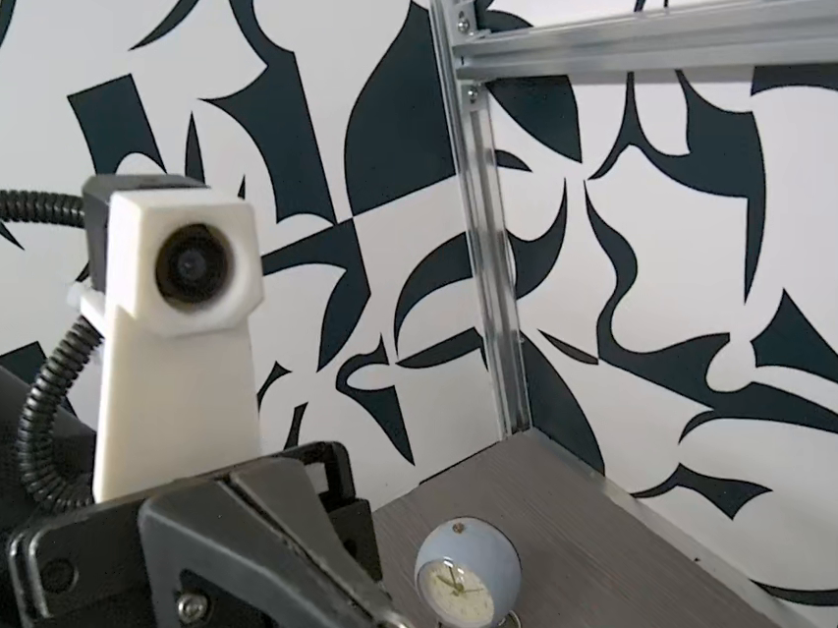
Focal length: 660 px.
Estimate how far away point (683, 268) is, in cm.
53.2
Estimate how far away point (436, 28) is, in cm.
66.1
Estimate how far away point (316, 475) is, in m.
0.217
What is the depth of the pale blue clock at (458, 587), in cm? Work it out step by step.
Physical span ≈ 8.5 cm
Edge pixels: (416, 584), (518, 593)
Apparent span = √((518 - 416)² + (593 - 584)²) = 102 px
Depth = focal length · physical span / apparent span = 660 · 8.5 / 102 = 55.0 cm
